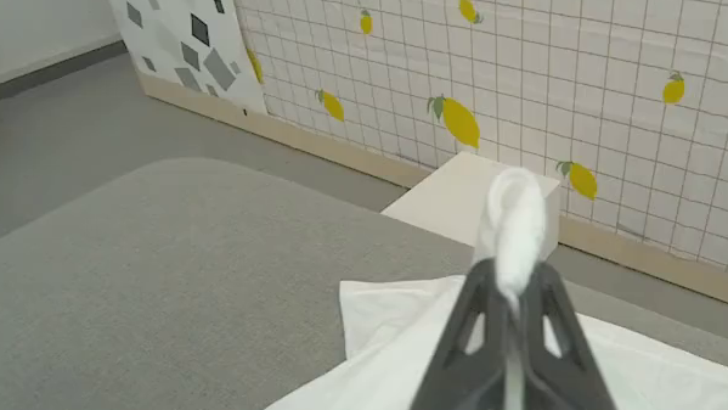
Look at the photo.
From the camera, how far is the spot at <101, 295>, in millimeters? Return JSON.
Answer: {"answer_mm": 584}
What is the distance between the camera and the spot at <225, 377>, in millimeters? Return JSON.
Answer: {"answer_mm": 474}
Now find how far the spot at <225, 377> is from the spot at <524, 71>. Report lengths in millimeters. Return JSON.
Answer: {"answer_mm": 719}
Would you say the spot at <27, 198> or the spot at <7, 97> is farther from the camera? Return JSON.
Answer: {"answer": "spot at <7, 97>"}
Determine whether the spot at <524, 71> is positioned at a distance of less than 480 mm from the camera. Return JSON.
Answer: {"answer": false}
farther from camera: the spot at <526, 145> or the spot at <331, 40>? Return JSON.
Answer: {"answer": "spot at <331, 40>"}
